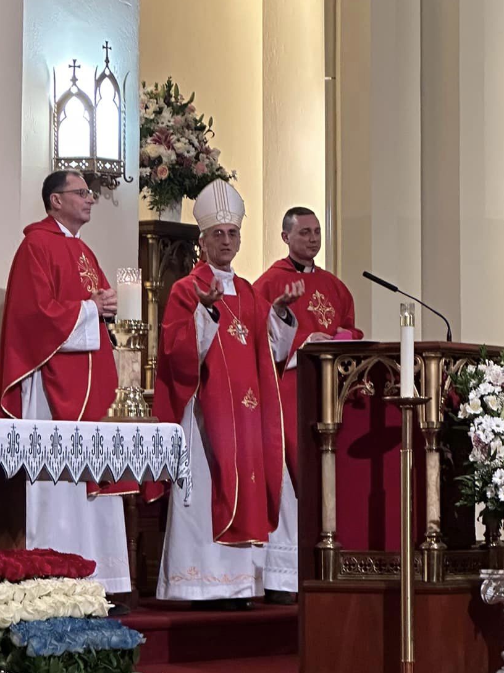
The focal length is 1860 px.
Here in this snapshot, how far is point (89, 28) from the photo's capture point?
8734 millimetres

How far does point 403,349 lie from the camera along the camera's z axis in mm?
6143

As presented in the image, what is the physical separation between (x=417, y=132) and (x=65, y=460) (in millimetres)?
5217

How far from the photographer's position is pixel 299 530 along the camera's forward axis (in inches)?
252

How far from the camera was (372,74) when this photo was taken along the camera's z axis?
10774 mm

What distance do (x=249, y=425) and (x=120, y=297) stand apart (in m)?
1.30

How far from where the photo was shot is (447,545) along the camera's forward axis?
651 centimetres

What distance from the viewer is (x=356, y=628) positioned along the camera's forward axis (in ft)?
20.8

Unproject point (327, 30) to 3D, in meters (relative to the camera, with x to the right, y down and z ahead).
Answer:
(0.48, -1.95, 11.88)

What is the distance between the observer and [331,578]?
21.0 feet

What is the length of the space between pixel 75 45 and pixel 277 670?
126 inches

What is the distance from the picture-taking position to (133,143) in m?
8.85

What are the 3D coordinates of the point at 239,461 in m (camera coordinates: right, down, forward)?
(-0.05, 0.54, 8.15)

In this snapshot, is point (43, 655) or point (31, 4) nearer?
point (43, 655)

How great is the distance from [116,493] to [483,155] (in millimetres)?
4095

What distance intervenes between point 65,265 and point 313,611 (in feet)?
6.38

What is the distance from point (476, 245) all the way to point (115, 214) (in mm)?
2831

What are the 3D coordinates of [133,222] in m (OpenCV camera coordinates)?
(-0.56, -0.54, 8.81)

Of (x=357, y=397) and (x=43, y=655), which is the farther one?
(x=357, y=397)

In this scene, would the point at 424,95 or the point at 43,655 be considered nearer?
the point at 43,655

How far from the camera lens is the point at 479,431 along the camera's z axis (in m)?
6.24

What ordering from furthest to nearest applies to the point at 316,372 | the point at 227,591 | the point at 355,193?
the point at 355,193
the point at 227,591
the point at 316,372

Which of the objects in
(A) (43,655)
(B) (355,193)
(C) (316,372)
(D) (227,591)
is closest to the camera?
(A) (43,655)
